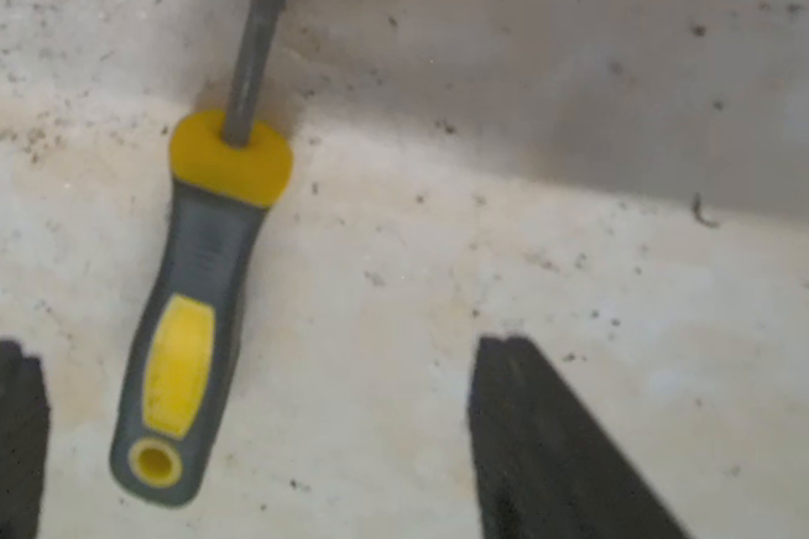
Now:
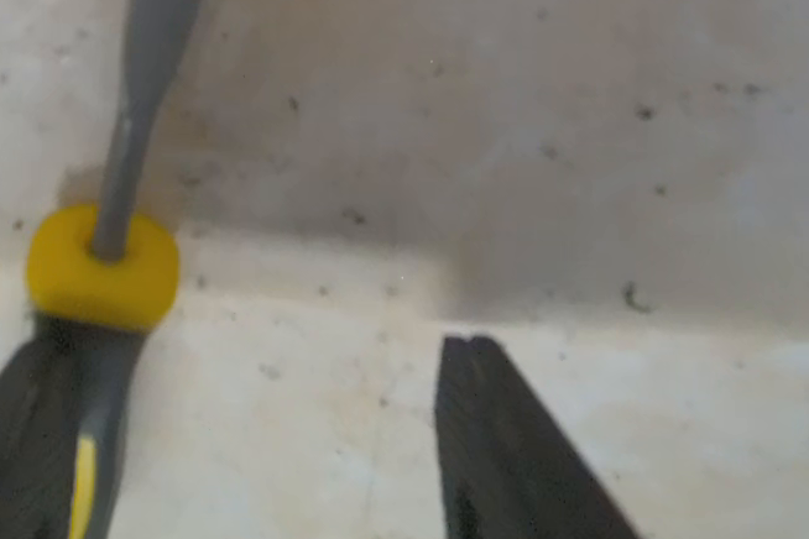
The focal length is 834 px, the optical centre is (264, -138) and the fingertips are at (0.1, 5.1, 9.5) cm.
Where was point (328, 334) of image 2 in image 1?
[425, 243]
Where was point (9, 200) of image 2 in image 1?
[158, 109]
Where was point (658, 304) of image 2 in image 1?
[724, 220]
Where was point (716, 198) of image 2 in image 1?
[771, 113]
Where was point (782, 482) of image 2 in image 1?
out of view
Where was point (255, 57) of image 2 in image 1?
out of view
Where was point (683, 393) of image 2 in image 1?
[755, 314]
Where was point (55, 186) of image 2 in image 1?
[194, 95]
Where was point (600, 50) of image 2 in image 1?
out of view
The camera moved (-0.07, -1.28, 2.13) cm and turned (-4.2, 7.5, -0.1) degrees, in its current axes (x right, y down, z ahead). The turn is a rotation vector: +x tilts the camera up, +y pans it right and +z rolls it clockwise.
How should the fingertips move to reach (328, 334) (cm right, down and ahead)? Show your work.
In image 1: (425, 243)
Lens distortion: small
Without the rotation = (425, 243) rotated by (4.2, -7.5, 0.1) degrees = (310, 166)
Disparity in y = 166 − 334 = -168 px
Pixels from centre = 166 − (-138) = 304 px
Depth = (focal length × move down − pixels from centre × move ahead) ÷ disparity = (834 × (-1.28) − 304 × 2.13) ÷ (-168) = (-1067.52 − 647.52) ÷ (-168) = -1715.04 ÷ (-168) = 10.2 cm
Right of the camera ≈ 0.8 cm
Down from the camera ≈ 5.4 cm
Offset = (right, down, depth) − fingertips = (0.8, 5.4, 10.2) − (0.1, 5.1, 9.5) = (0.7, 0.3, 0.7) cm
Between the fingers? yes
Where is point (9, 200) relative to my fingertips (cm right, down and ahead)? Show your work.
In image 1: (158, 109)
Lens distortion: small
Without the rotation = (158, 109) rotated by (4.2, -7.5, 0.1) degrees = (47, 49)
Disparity in y = 49 − 200 = -151 px
Pixels from centre = 49 − (-138) = 187 px
Depth = (focal length × move down − pixels from centre × move ahead) ÷ disparity = (834 × (-1.28) − 187 × 2.13) ÷ (-151) = (-1067.52 − 398.31) ÷ (-151) = -1465.83 ÷ (-151) = 9.7 cm
Right of the camera ≈ -3.0 cm
Down from the camera ≈ 3.7 cm
Offset = (right, down, depth) − fingertips = (-3.0, 3.7, 9.7) − (0.1, 5.1, 9.5) = (-3.1, -1.4, 0.2) cm
Between the fingers? maybe
